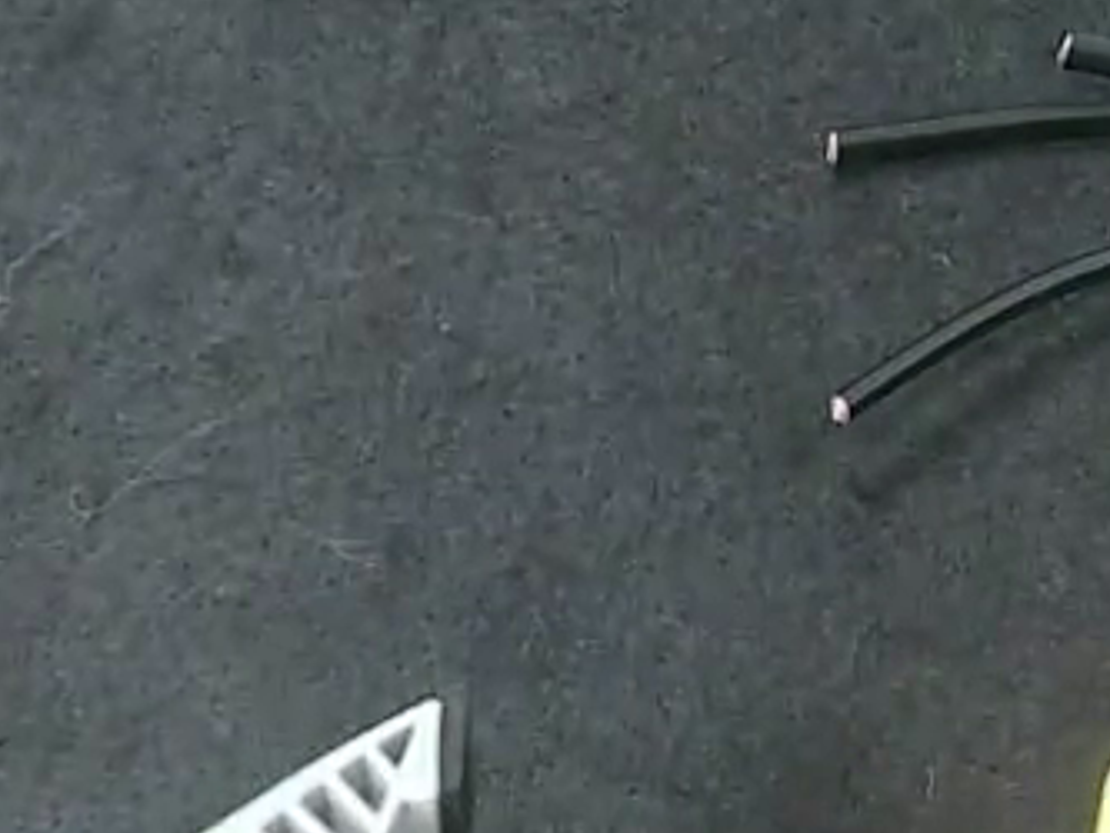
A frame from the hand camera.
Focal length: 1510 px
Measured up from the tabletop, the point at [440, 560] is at 0.0 cm.
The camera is 18.9 cm above the tabletop.
